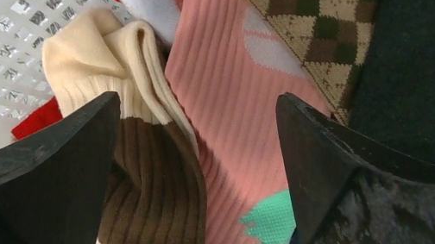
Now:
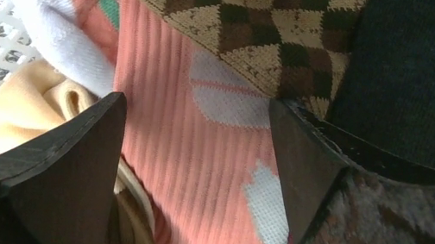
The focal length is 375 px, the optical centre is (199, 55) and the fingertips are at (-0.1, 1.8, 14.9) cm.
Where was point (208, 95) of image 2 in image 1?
[258, 43]
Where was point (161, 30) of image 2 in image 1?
out of view
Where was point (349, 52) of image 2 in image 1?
[374, 22]
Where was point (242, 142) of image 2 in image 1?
[285, 87]
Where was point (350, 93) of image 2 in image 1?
[377, 57]
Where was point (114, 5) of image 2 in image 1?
out of view
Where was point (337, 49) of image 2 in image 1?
[367, 20]
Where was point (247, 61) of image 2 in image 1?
[287, 27]
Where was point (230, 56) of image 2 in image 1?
[274, 20]
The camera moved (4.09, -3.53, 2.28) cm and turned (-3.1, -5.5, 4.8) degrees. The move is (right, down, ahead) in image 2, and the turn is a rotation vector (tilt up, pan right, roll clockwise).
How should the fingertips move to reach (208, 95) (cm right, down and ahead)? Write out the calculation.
Same point in image 1: (258, 43)
Lens distortion: small
Without the rotation = (258, 43) rotated by (3.1, 5.5, -4.8) degrees = (294, 16)
Shift in x = 294 - 208 = 86 px
Pixels from centre = 294 - 199 = 95 px
Depth = (focal length * move right - pixels from centre * move ahead) / shift = (375 * 4.09 - 95 * 2.28) / 86 = (1533.75 - 216.6) / 86 = 1317.15 / 86 = 15.3 cm
Right of the camera = (x - centre x) * depth / focal length = (208 - 199) * 15.3 / 375 = 0.4 cm
Down from the camera = (y - centre y) * depth / focal length = (95 - 55) * 15.3 / 375 = 1.6 cm
Offset = (right, down, depth) - fingertips = (0.4, 1.6, 15.3) - (-0.1, 1.8, 14.9) = (0.5, -0.2, 0.4) cm
Would the fingertips close on that exact spot? yes
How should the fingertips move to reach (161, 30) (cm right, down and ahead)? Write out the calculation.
Same point in image 1: out of view, so can't triangulate
Depth: about 15.1 cm
Right of the camera = (x - centre x) * depth / focal length = (161 - 199) * 15.1 / 375 = -1.5 cm
Down from the camera = (y - centre y) * depth / focal length = (30 - 55) * 15.1 / 375 = -1.0 cm
Offset = (right, down, depth) - fingertips = (-1.5, -1.0, 15.1) - (-0.1, 1.8, 14.9) = (-1.4, -2.8, 0.2) cm
Would the fingertips close on that exact spot? no
